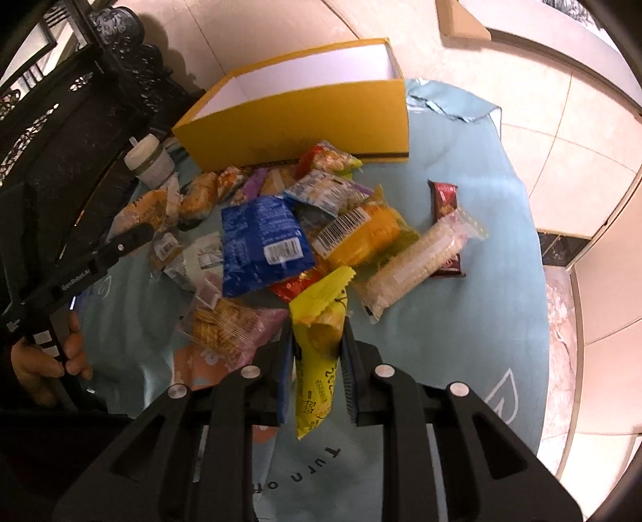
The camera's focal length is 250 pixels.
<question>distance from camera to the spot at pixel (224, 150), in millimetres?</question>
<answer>Roughly 319 millimetres from the viewpoint.</answer>
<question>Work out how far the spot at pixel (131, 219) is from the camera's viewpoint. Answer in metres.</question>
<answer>Looks like 0.18 metres.</answer>
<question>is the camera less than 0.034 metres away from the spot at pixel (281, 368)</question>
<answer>No.</answer>
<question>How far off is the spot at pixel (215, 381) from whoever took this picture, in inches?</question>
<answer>It's 9 inches away.</answer>
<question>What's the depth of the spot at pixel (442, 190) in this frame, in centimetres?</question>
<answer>Roughly 24 centimetres.</answer>
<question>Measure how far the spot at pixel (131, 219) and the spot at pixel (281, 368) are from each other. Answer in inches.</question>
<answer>Around 8 inches, point to point.</answer>
